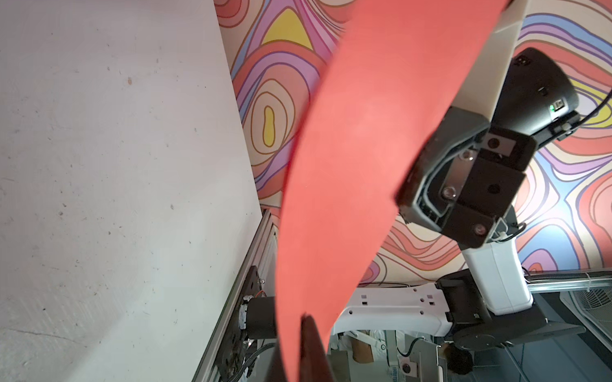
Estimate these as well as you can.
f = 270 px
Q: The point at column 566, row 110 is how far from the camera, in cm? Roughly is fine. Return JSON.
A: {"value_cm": 21}
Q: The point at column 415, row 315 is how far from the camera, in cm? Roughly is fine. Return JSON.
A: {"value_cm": 44}
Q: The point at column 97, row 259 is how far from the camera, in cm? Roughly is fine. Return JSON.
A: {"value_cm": 22}
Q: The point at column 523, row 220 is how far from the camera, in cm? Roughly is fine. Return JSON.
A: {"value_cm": 72}
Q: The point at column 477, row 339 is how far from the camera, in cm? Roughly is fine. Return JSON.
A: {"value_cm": 43}
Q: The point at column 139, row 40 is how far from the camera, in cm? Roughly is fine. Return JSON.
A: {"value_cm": 29}
